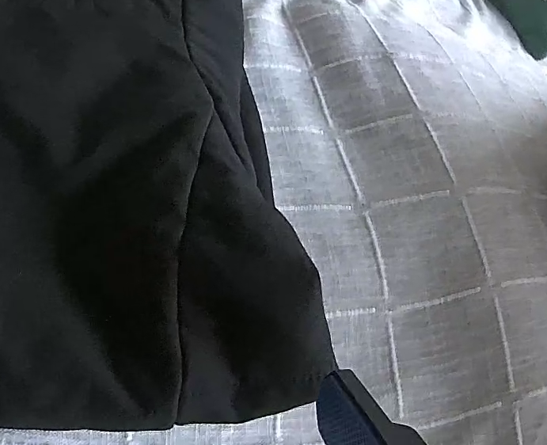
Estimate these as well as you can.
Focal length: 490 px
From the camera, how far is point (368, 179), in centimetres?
31.6
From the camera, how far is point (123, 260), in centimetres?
14.9
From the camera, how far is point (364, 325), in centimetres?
25.9
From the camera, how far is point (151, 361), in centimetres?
13.8
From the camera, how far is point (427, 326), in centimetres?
26.5
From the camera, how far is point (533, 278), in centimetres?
30.6
